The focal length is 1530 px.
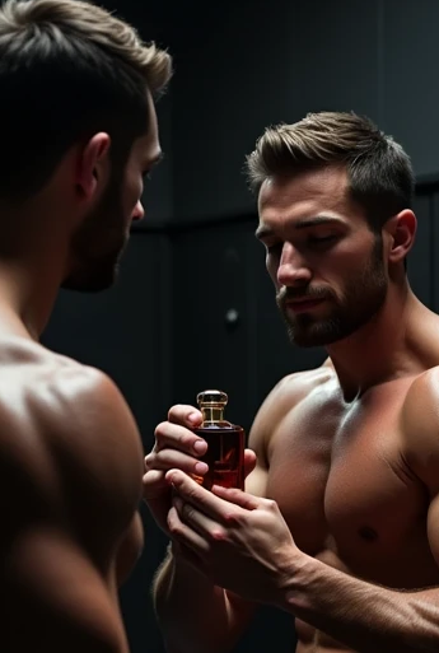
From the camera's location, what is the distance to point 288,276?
2.32 metres

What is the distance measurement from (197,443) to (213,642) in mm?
441

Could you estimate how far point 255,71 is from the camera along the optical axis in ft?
13.5

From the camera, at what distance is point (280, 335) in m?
3.88

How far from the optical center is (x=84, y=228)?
58.7 inches

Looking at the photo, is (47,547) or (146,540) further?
(146,540)

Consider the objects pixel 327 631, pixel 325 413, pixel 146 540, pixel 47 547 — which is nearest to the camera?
pixel 47 547

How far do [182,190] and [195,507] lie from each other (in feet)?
8.03

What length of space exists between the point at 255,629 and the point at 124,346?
0.93 meters

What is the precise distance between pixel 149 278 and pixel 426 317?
209 centimetres

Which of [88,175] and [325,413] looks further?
[325,413]

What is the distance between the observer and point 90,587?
1.29 m

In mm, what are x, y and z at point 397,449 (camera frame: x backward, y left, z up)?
(-2221, -259, -179)

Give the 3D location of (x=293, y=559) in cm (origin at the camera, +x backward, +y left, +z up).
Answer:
(-207, -10, -32)

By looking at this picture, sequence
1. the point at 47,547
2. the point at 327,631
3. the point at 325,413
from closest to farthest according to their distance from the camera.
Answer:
1. the point at 47,547
2. the point at 327,631
3. the point at 325,413

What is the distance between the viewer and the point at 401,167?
2417 millimetres

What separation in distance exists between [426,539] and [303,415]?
1.16ft

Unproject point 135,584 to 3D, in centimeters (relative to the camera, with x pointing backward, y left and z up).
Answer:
(-427, 24, -72)

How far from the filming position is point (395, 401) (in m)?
2.28

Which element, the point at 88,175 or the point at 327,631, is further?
the point at 327,631

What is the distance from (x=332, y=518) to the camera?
2.27m

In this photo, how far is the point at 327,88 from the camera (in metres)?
3.85

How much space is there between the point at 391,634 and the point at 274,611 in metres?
1.89
